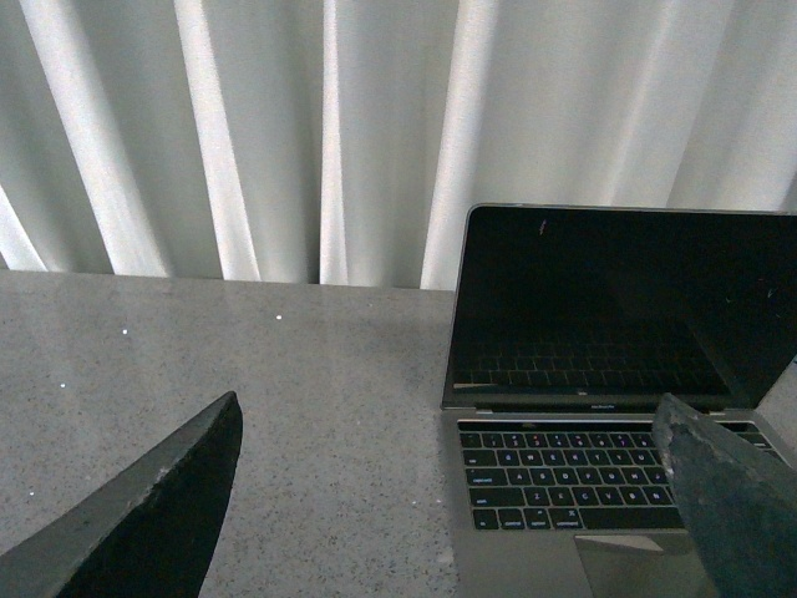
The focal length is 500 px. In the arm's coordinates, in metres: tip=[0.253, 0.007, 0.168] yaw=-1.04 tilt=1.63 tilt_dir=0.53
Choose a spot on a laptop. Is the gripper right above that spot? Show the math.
Laptop: pixel (598, 412)
Spot straight below the gripper: below the image
Gap right in the image ≈ 0.187 m
Gap up in the image ≈ 0.291 m
Image right, in the arm's axes = (cos(yaw), sin(yaw)) = (cos(-1.04), sin(-1.04)) = (0.506, -0.862)
Image up, in the arm's axes = (-sin(yaw), cos(yaw)) = (0.862, 0.506)
Move = gap right * image right + gap up * image up = 0.187 * (0.506, -0.862) + 0.291 * (0.862, 0.506) = (0.345, -0.014) m
New position = tip + move = (0.253, 0.007) + (0.345, -0.014) = (0.598, -0.007) m
Length of the move = sqrt(0.345^2 + (-0.014)^2) = 0.345 m
Lined up (within 0.02 m)? 0.345 >= 0.02, so no
